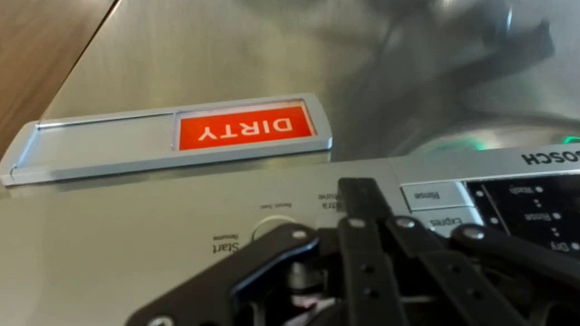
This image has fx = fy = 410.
- How far off is the spot at pixel column 234, row 64 from whoever took this picture in cm? Tell me briefly.
- Somewhere near 32.5 centimetres.
- Depth order question: does the spot at pixel column 317, row 57 come after the spot at pixel column 255, row 128 going away from the camera? True or false?
- True.
- How distant is the spot at pixel column 579, row 166 from the Rinse button seen at column 432, row 196 in cm? Tell me briefly.
- Straight line: 7.8 centimetres.
- The spot at pixel column 223, row 166 — depth in cm? Answer in a sentence.
- The spot at pixel column 223, row 166 sits about 21.8 centimetres away.
- Which is more close to camera, the Rinse button seen at column 432, row 196 or the spot at pixel column 454, row 86? Tell me briefly.
- The Rinse button seen at column 432, row 196, it seems.
